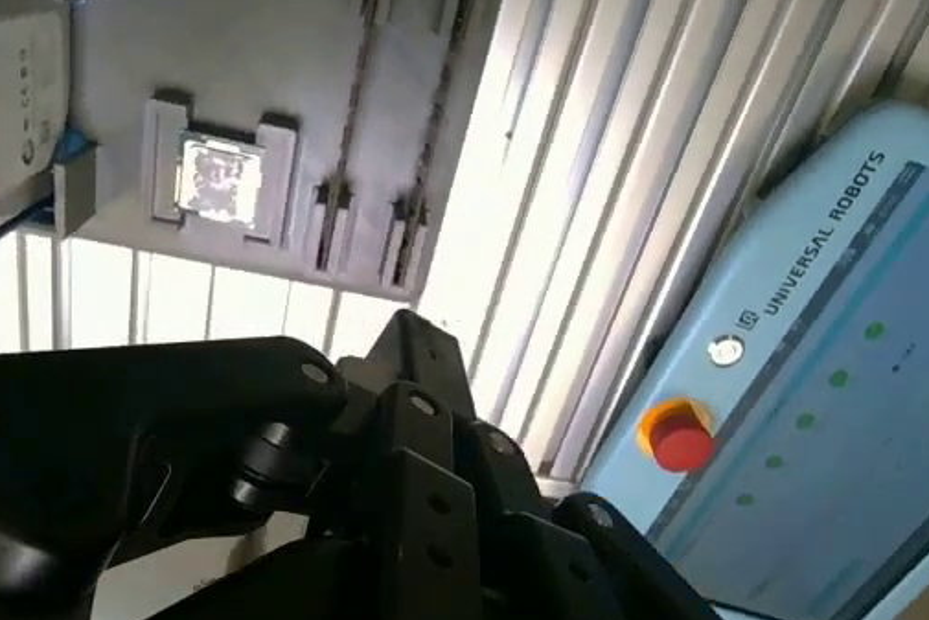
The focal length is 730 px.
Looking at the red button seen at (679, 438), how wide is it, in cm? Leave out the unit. 2.8
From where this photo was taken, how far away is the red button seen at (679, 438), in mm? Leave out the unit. 352
